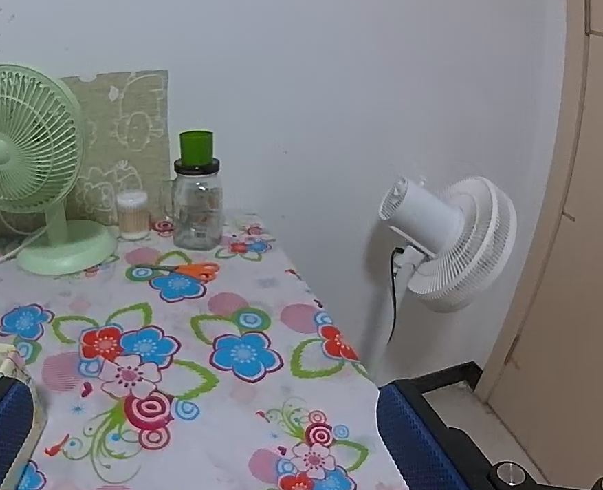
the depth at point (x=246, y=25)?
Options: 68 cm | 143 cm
68 cm
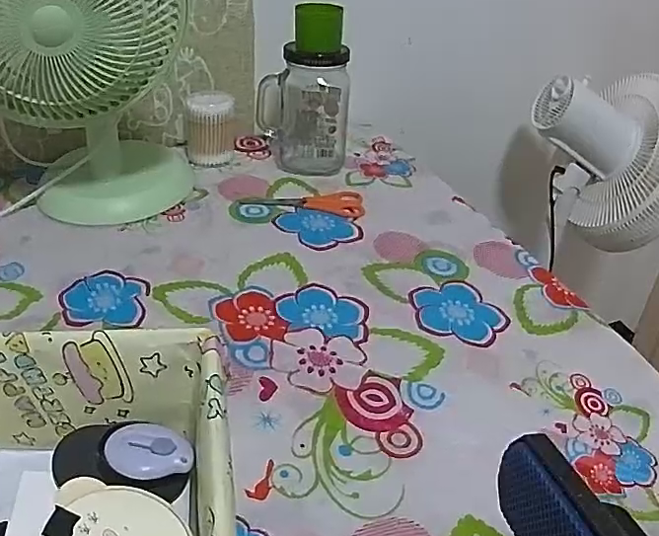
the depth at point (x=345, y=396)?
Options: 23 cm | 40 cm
40 cm
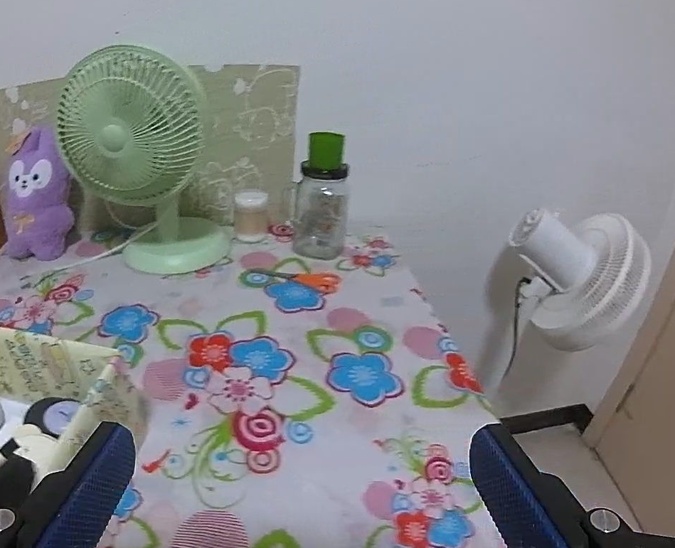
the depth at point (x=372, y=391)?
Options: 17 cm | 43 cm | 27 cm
43 cm
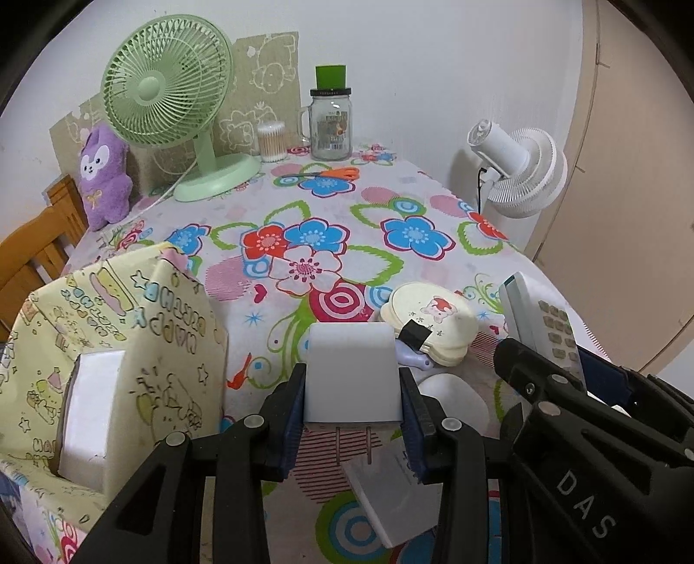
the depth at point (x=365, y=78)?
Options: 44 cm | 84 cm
44 cm
